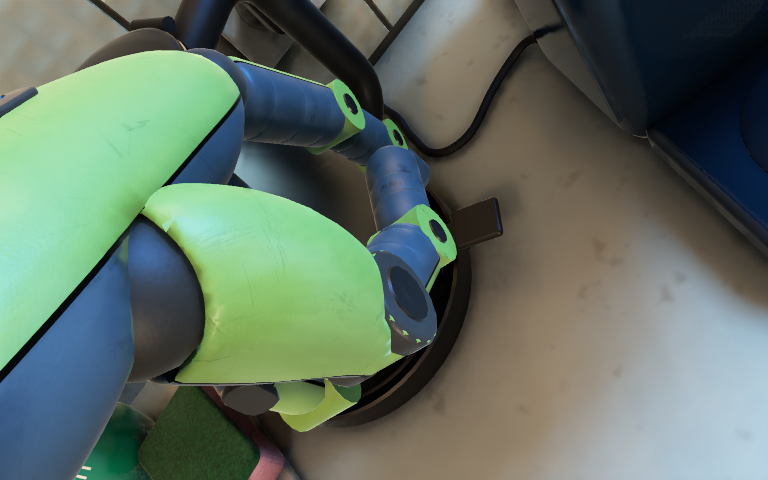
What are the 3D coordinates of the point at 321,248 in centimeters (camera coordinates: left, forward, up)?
(0.9, 9.7, -0.1)

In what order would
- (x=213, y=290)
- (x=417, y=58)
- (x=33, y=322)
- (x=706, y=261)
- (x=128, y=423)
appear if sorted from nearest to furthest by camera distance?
(x=33, y=322)
(x=213, y=290)
(x=706, y=261)
(x=128, y=423)
(x=417, y=58)

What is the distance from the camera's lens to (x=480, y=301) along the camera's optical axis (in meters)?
0.40

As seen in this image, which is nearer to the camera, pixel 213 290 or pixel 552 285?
pixel 213 290

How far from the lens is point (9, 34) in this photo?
0.38 metres

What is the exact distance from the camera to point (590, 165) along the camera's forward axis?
398mm

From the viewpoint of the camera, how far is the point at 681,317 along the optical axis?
1.092ft

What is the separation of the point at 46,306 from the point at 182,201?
0.03m

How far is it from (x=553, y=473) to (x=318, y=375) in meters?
0.27

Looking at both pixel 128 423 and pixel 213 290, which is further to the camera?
pixel 128 423

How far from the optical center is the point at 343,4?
505 mm

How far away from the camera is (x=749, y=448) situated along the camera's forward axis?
29.4cm

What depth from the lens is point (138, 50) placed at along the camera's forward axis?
290 mm

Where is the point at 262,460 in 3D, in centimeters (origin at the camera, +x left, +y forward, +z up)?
(7.5, 40.2, -13.7)

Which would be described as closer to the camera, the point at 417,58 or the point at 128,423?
the point at 128,423

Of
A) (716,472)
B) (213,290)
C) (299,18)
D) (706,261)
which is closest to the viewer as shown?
(213,290)

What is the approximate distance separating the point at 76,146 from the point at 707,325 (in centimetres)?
32.2

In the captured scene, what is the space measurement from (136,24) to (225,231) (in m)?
0.27

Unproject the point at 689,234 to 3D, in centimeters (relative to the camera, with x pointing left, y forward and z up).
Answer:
(-16.5, 34.8, 0.3)

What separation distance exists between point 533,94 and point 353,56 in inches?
5.13

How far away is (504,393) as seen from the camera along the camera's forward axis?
0.37m

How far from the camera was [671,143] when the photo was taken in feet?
1.13

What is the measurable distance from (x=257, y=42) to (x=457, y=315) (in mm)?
244
